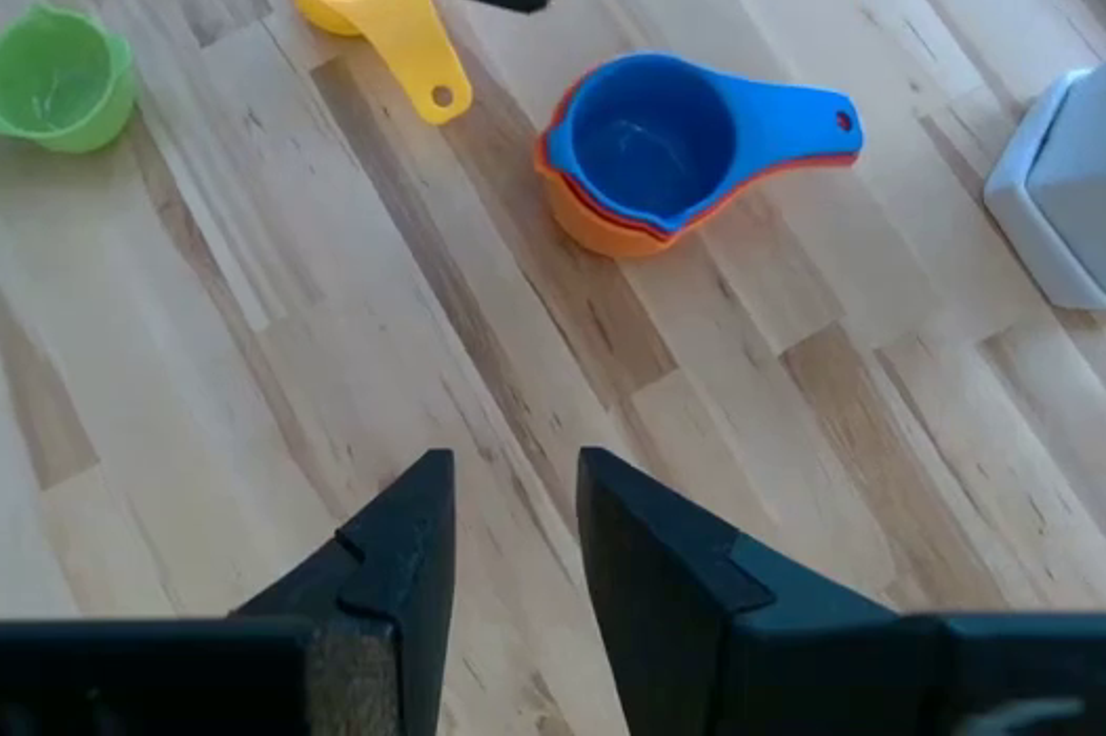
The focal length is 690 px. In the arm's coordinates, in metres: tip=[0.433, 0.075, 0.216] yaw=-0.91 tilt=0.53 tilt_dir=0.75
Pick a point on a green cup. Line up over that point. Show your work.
Green cup: pixel (41, 87)
Where the gripper would land: (506, 479)
Error right in the image ~ -0.235 m
Error up in the image ~ 0.195 m
Image right, in the arm's axes = (cos(yaw), sin(yaw)) = (cos(-0.91), sin(-0.91)) = (0.614, -0.790)
Image up, in the arm's axes = (-sin(yaw), cos(yaw)) = (0.790, 0.614)
Move = error right * image right + error up * image up = -0.235 * (0.614, -0.790) + 0.195 * (0.790, 0.614) = (0.010, 0.305) m
Target = tip + move = (0.433, 0.075) + (0.010, 0.305) = (0.443, 0.380) m
Length of the move = sqrt(0.010**2 + 0.305**2) = 0.305 m
Already lined up (within 0.02 m)? 0.305 >= 0.02, so no
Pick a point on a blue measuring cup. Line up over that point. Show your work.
Blue measuring cup: pixel (671, 129)
Where the gripper would land: (506, 479)
Error right in the image ~ 0.078 m
Error up in the image ~ 0.162 m
Image right, in the arm's axes = (cos(yaw), sin(yaw)) = (cos(-0.91), sin(-0.91)) = (0.614, -0.790)
Image up, in the arm's axes = (-sin(yaw), cos(yaw)) = (0.790, 0.614)
Move = error right * image right + error up * image up = 0.078 * (0.614, -0.790) + 0.162 * (0.790, 0.614) = (0.176, 0.038) m
Target = tip + move = (0.433, 0.075) + (0.176, 0.038) = (0.609, 0.113) m
Length of the move = sqrt(0.176**2 + 0.038**2) = 0.180 m
Already lined up (within 0.02 m)? 0.180 >= 0.02, so no
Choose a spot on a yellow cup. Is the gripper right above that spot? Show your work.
Yellow cup: pixel (387, 19)
Where the gripper would land: (506, 479)
Error right in the image ~ -0.055 m
Error up in the image ~ 0.213 m
Image right, in the arm's axes = (cos(yaw), sin(yaw)) = (cos(-0.91), sin(-0.91)) = (0.614, -0.790)
Image up, in the arm's axes = (-sin(yaw), cos(yaw)) = (0.790, 0.614)
Move = error right * image right + error up * image up = -0.055 * (0.614, -0.790) + 0.213 * (0.790, 0.614) = (0.135, 0.174) m
Target = tip + move = (0.433, 0.075) + (0.135, 0.174) = (0.568, 0.249) m
Length of the move = sqrt(0.135**2 + 0.174**2) = 0.220 m
Lined up (within 0.02 m)? 0.220 >= 0.02, so no
